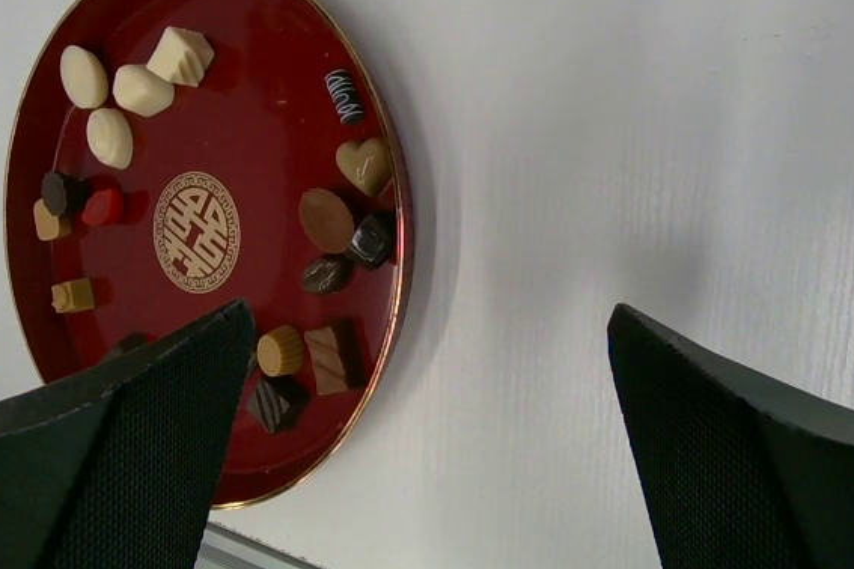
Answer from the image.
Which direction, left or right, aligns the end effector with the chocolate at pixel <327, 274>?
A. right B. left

B.

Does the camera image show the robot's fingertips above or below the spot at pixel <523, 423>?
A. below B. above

B.

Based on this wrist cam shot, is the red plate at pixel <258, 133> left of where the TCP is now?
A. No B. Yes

B.

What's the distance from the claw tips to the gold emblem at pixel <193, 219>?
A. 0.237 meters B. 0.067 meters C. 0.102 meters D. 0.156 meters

A.

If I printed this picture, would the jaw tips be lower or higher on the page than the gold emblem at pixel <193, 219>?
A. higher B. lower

B.

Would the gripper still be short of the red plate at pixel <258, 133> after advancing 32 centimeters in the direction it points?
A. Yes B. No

B.

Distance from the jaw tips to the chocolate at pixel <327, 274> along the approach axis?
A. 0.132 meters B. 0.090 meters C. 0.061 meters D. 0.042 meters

B.

